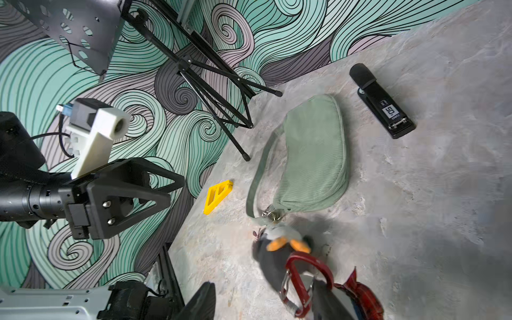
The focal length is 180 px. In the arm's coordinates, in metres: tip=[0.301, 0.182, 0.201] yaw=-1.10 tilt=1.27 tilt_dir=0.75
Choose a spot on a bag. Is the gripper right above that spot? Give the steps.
Bag: pixel (313, 182)
Going straight down, the gripper lands at: (376, 294)
Error right in the picture ≈ -0.046 m
Error up in the picture ≈ 0.159 m
Picture right, in the arm's axes = (cos(yaw), sin(yaw)) = (cos(-1.10), sin(-1.10)) = (0.454, -0.891)
Picture up, in the arm's axes = (-sin(yaw), cos(yaw)) = (0.891, 0.454)
Move = error right × picture right + error up × picture up = -0.046 × (0.454, -0.891) + 0.159 × (0.891, 0.454) = (0.121, 0.113) m
Target = tip + move = (0.301, 0.182) + (0.121, 0.113) = (0.422, 0.295) m
Distance to move = √(0.121² + 0.113²) = 0.166 m
Lined up (within 0.02 m)? 0.166 ≥ 0.02, so no
